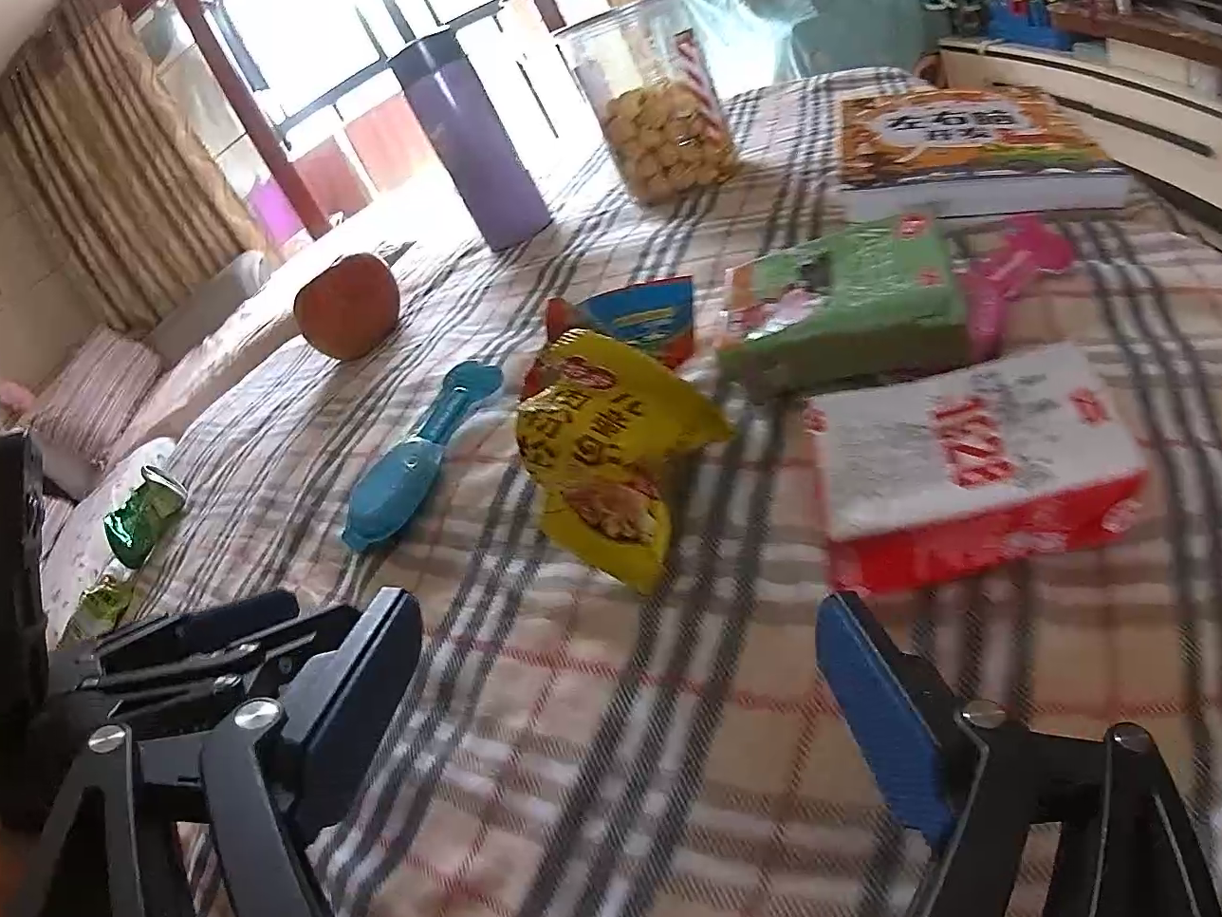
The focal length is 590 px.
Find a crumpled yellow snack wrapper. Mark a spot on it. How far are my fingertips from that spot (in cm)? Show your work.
Where the fingertips would meet: at (620, 599), depth: about 12.9 cm
Crumpled yellow snack wrapper: at (617, 450), depth: about 15.6 cm
Forward = object depth - fingertip depth = 15.6 - 12.9 = 2.7 cm
Right of the fingertips: about -0.1 cm
Down from the fingertips: about -3.3 cm
Total distance = sqrt(forward^2 + right^2 + down^2) = sqrt(2.7^2 + (-0.1)^2 + (-3.3)^2) = 4.3 cm
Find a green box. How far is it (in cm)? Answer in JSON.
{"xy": [846, 304], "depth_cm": 16.6}
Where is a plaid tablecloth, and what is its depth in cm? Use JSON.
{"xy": [696, 734], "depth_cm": 13.3}
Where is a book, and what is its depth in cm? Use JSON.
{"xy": [966, 151], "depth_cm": 24.1}
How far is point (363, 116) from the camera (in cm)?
301.6
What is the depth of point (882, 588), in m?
0.130
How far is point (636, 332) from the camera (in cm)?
23.2
